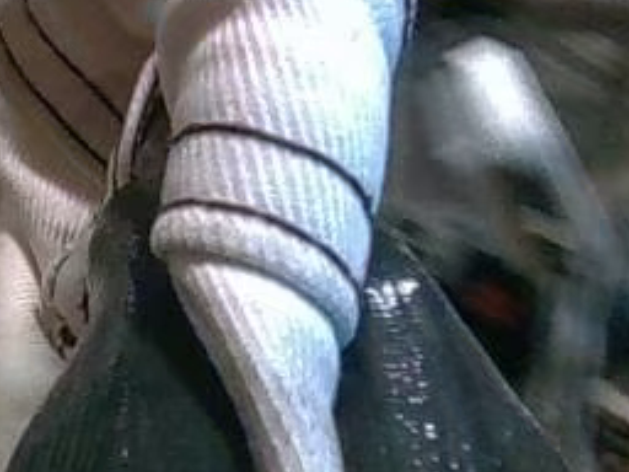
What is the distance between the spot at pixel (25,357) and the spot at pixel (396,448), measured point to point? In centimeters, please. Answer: That's roughly 6.0 centimetres.
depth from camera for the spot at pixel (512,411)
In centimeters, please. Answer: It's 7.1 centimetres away.
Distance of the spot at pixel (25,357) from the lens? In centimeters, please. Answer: Depth: 11.3 centimetres.
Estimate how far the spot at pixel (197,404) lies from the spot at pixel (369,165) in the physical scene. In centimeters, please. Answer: Just about 2.0 centimetres.
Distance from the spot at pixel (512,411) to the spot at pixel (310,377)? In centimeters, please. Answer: They're about 1.6 centimetres apart.
